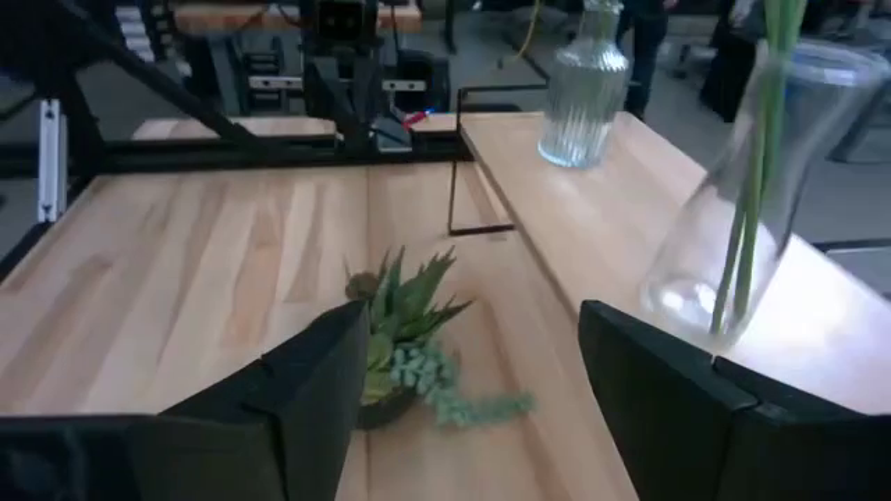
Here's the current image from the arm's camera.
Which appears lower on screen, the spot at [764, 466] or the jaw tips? The spot at [764, 466] is lower in the camera image.
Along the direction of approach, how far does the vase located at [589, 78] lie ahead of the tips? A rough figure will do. Something like 28 cm.
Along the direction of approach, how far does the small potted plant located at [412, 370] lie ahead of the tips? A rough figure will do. Something like 18 cm.
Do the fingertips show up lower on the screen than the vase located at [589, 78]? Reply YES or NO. YES.
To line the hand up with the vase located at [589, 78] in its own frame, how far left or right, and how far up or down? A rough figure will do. To line the gripper up with the vase located at [589, 78] in its own frame, it should move 10 cm right and 6 cm up.
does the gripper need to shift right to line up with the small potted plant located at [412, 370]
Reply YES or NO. NO
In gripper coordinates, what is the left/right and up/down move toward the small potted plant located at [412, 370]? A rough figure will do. Move the gripper 3 cm left and 14 cm down.
